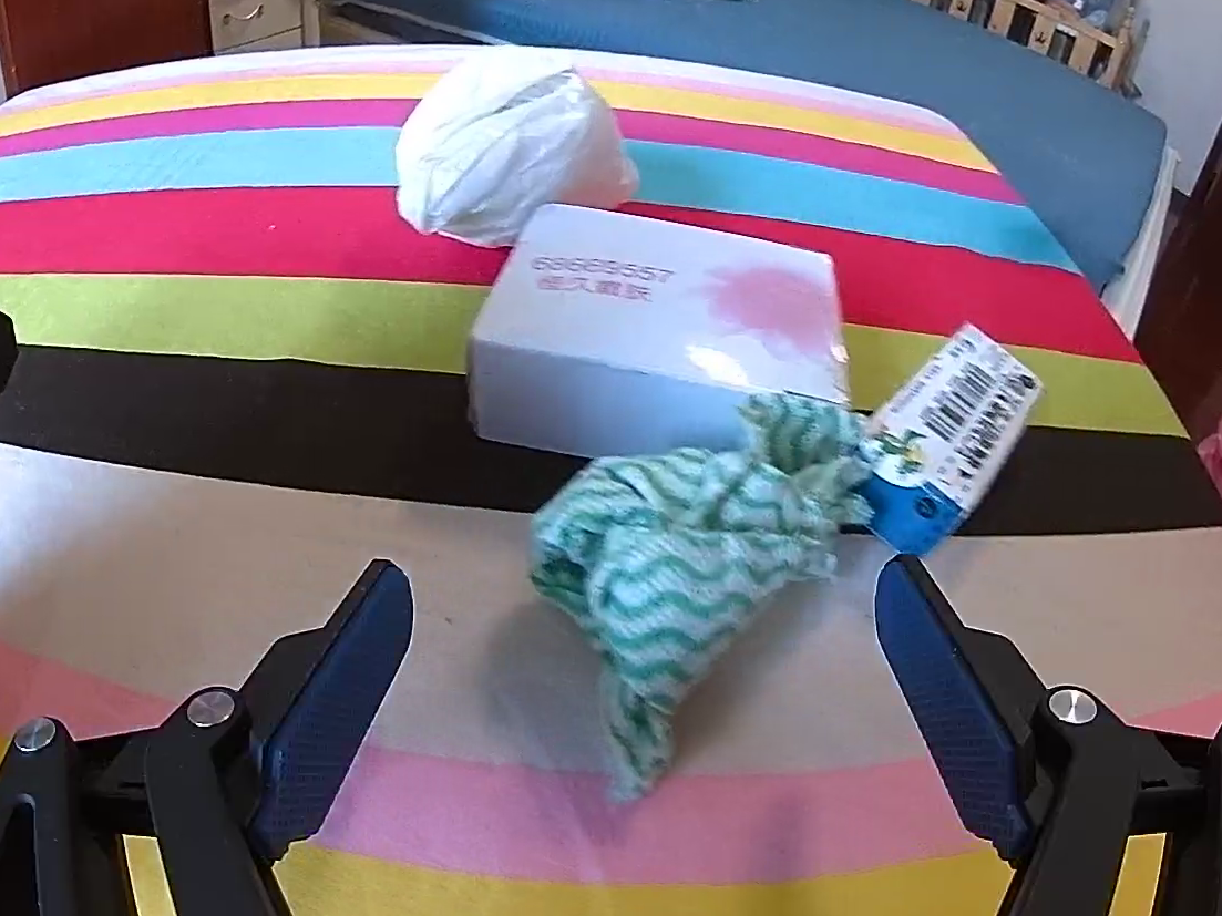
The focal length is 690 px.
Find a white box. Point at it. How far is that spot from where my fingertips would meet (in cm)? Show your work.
Where the fingertips would meet: at (653, 580), depth ≈ 12.9 cm
White box: at (620, 332), depth ≈ 15.2 cm
Ahead = object depth − fingertip depth = 15.2 − 12.9 = 2.3 cm
Right of the fingertips ≈ -0.7 cm
Down from the fingertips ≈ -5.0 cm
Total distance = √(ahead² + right² + down²) = √(2.3² + (-0.7)² + (-5.0)²) = 5.5 cm
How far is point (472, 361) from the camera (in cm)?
15.3
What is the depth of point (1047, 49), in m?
2.364
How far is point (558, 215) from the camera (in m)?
0.187
